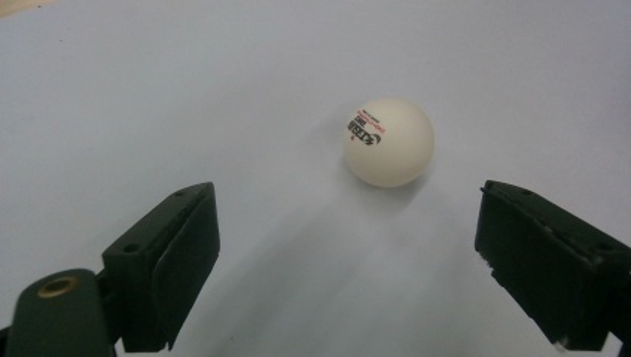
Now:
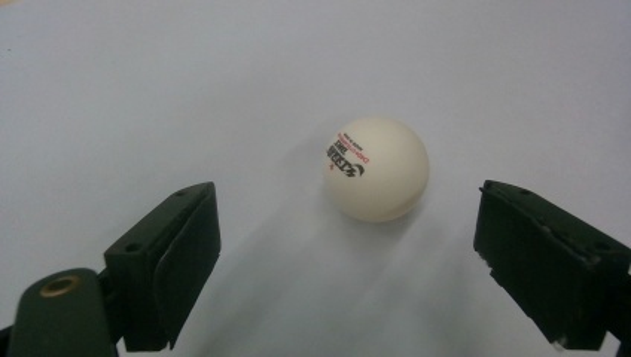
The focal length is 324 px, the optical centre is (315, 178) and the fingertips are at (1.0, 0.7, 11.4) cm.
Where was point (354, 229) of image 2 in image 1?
[368, 196]
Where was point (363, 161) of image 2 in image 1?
[380, 132]
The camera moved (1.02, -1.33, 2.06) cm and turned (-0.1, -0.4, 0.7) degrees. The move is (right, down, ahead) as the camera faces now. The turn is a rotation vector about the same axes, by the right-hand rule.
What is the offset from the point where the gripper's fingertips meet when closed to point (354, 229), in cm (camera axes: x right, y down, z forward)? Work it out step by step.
Same point in image 1: (368, 196)
Lens distortion: small
Corrected for the turn = (368, 196) rotated by (0.1, 0.4, -0.7) degrees = (371, 195)
Parallax in y = 195 − 229 = -34 px
Pixels from centre = 195 − 178 = 17 px
Depth = (focal length × move down − pixels from centre × move ahead) ÷ parallax = (324 × (-1.33) − 17 × 2.06) ÷ (-34) = (-430.92 − 35.02) ÷ (-34) = -465.94 ÷ (-34) = 13.7 cm
Right of the camera = (x − centre x) × depth ÷ focal length = (354 − 315) × 13.7 ÷ 324 = 1.6 cm
Down from the camera = (y − centre y) × depth ÷ focal length = (229 − 178) × 13.7 ÷ 324 = 2.2 cm
From the fingertips = (right, down, depth) − fingertips = (1.6, 2.2, 13.7) − (1.0, 0.7, 11.4) = (0.6, 1.5, 2.3) cm
Between the fingers? no
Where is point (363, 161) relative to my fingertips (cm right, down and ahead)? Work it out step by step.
Same point in image 1: (380, 132)
Lens distortion: small
Corrected for the turn = (380, 132) rotated by (0.1, 0.4, -0.7) degrees = (382, 131)
Parallax in y = 131 − 161 = -30 px
Pixels from centre = 131 − 178 = -47 px
Depth = (focal length × move down − pixels from centre × move ahead) ÷ parallax = (324 × (-1.33) − (-47) × 2.06) ÷ (-30) = (-430.92 − (-96.82)) ÷ (-30) = -334.1 ÷ (-30) = 11.1 cm
Right of the camera = (x − centre x) × depth ÷ focal length = (363 − 315) × 11.1 ÷ 324 = 1.6 cm
Down from the camera = (y − centre y) × depth ÷ focal length = (161 − 178) × 11.1 ÷ 324 = -0.6 cm
From the fingertips = (right, down, depth) − fingertips = (1.6, -0.6, 11.1) − (1.0, 0.7, 11.4) = (0.6, -1.3, -0.3) cm
Between the fingers? maybe
